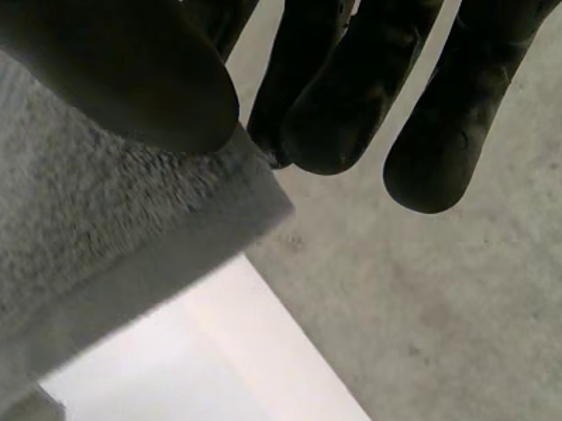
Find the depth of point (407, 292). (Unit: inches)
27.3
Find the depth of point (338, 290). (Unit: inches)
28.8
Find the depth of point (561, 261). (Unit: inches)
24.3
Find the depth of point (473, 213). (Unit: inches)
25.6
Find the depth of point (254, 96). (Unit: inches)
30.0
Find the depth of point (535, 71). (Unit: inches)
24.0
